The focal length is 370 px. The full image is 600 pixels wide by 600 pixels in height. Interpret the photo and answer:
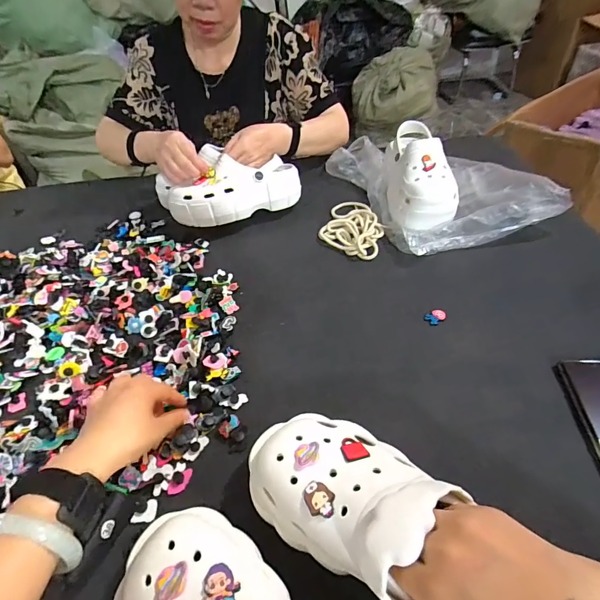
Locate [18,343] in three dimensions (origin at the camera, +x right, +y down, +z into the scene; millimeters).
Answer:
(-417, 64, 551)

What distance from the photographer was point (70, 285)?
0.604 metres

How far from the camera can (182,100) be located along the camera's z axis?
97.0cm

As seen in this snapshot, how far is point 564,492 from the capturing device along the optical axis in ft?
1.209

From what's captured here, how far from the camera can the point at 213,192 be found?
66.6 centimetres

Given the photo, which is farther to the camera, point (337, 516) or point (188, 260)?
point (188, 260)

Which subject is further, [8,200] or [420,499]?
[8,200]

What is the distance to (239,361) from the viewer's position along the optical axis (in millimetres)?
498

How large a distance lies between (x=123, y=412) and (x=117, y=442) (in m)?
0.029

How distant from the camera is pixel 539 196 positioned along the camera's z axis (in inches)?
22.62

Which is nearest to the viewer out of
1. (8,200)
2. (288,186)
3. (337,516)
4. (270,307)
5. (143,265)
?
(337,516)

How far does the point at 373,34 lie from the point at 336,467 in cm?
278.1

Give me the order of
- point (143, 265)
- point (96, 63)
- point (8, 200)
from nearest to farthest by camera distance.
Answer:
point (143, 265) → point (8, 200) → point (96, 63)

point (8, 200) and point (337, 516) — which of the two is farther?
point (8, 200)

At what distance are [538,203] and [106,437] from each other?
0.650 metres

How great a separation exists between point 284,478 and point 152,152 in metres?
0.619

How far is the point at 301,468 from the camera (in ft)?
1.059

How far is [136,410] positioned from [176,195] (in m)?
0.448

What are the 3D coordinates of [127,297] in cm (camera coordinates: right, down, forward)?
(-27.8, -0.3, 60.0)

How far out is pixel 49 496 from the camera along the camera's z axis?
10.77 inches

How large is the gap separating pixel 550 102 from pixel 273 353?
176.1cm

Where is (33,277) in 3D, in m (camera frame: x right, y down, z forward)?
(-0.444, -0.037, 0.622)

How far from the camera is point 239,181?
0.674 meters
